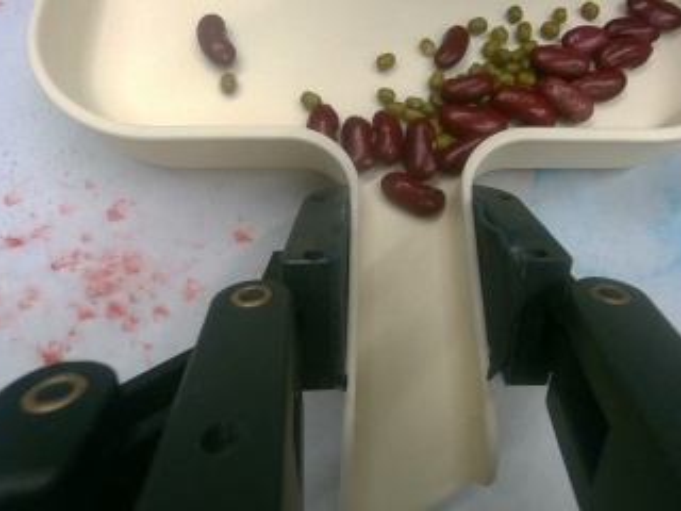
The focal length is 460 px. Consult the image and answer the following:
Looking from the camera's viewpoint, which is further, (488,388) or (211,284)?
(211,284)

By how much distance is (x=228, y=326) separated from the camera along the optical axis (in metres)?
0.06

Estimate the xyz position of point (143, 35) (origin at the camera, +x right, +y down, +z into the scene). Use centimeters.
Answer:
(-5.1, -5.7, 12.5)

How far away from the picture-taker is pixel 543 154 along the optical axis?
0.10 meters

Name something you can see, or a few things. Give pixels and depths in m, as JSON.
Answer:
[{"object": "dustpan", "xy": [313, 50], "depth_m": 0.121}]

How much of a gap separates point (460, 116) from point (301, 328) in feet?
0.21

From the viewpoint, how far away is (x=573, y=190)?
118mm

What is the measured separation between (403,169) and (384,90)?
2.0 centimetres

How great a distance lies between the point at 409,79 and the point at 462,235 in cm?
4.4

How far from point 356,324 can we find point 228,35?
0.278ft

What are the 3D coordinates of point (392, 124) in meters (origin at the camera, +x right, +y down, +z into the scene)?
(0.012, -0.030, 0.105)

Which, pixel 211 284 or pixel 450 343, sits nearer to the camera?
pixel 450 343

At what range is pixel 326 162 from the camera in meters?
0.10

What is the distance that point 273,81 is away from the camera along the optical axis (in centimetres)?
11.8

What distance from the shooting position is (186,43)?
124 mm

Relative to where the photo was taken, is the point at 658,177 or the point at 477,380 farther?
the point at 658,177

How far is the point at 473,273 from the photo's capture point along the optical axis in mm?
92

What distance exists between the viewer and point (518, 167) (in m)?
0.11
